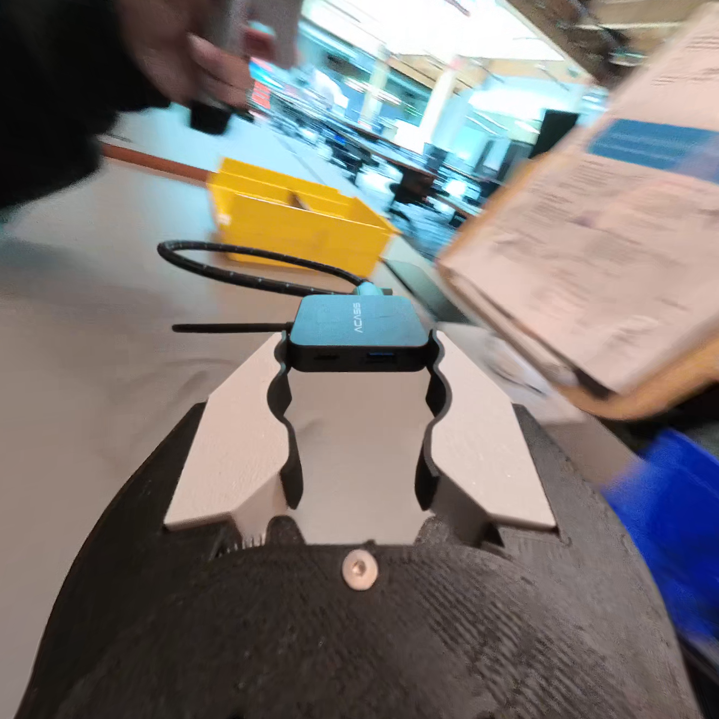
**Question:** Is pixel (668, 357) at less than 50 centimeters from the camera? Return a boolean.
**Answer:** true

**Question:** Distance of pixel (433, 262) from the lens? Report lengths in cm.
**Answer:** 331.2 centimeters, roughly.

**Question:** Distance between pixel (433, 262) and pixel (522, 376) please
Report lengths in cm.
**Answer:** I'd say 307.2 centimeters.

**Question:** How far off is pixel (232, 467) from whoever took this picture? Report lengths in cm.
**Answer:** It's about 7.0 centimeters away.

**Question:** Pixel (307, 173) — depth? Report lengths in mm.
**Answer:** 1077 millimeters, roughly.

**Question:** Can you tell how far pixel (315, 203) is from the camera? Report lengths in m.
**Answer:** Depth: 0.653 meters.

